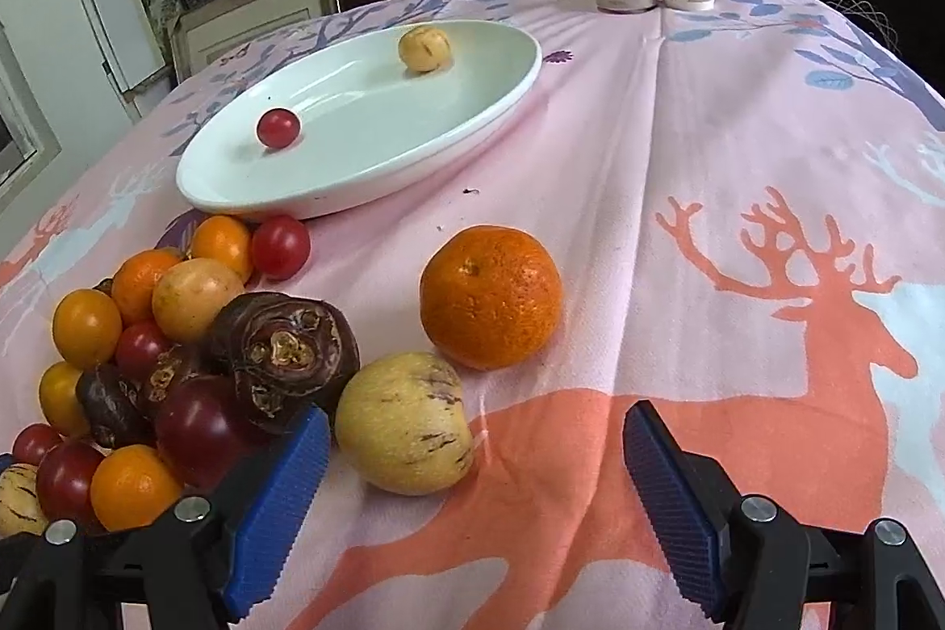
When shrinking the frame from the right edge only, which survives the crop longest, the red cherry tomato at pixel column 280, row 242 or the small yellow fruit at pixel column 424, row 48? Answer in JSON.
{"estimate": "the red cherry tomato"}
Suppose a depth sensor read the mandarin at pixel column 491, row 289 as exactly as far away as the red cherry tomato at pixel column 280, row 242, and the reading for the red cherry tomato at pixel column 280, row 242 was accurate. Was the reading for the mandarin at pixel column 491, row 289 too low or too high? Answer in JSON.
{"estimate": "too high"}
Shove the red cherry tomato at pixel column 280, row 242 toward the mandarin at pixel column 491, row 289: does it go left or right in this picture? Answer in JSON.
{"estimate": "right"}
